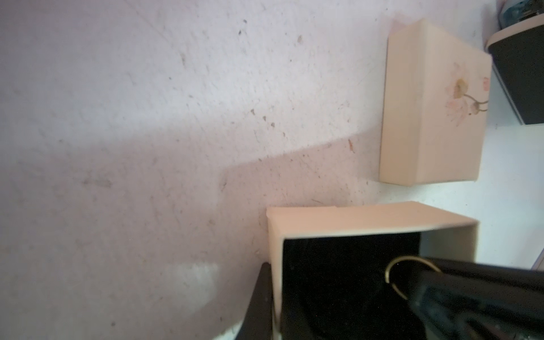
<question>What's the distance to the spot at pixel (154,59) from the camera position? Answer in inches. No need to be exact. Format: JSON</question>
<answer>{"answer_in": 3}</answer>
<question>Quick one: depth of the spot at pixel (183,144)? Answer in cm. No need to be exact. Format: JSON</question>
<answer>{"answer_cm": 7}</answer>
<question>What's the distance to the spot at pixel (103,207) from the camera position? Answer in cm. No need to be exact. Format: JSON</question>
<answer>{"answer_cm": 7}</answer>
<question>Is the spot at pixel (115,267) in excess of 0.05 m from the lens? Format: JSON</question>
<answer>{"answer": true}</answer>
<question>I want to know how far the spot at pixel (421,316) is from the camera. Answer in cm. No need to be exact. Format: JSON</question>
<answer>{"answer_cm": 8}</answer>
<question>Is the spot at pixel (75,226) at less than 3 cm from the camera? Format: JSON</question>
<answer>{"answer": false}</answer>
